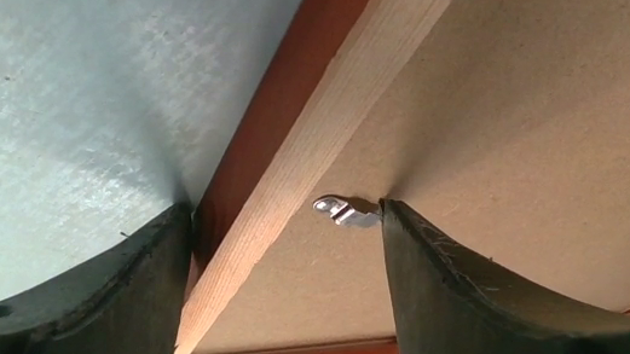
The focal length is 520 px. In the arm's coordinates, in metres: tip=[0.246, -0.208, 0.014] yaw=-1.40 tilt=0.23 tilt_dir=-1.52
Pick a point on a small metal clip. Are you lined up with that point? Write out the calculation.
Small metal clip: at (352, 212)
Where the gripper would land: (287, 212)
Error right in the picture ≈ 0.019 m
Error up in the picture ≈ -0.002 m
Picture right, in the arm's axes = (cos(yaw), sin(yaw)) = (cos(-1.40), sin(-1.40)) = (0.170, -0.985)
Picture up, in the arm's axes = (-sin(yaw), cos(yaw)) = (0.985, 0.170)
Move = error right × picture right + error up × picture up = 0.019 × (0.170, -0.985) + (-0.002) × (0.985, 0.170) = (0.001, -0.019) m
Target = tip + move = (0.246, -0.208) + (0.001, -0.019) = (0.247, -0.227) m
Distance to move = √(0.001² + (-0.019)²) = 0.019 m
Lined up (within 0.02 m)? 0.019 < 0.02, so yes
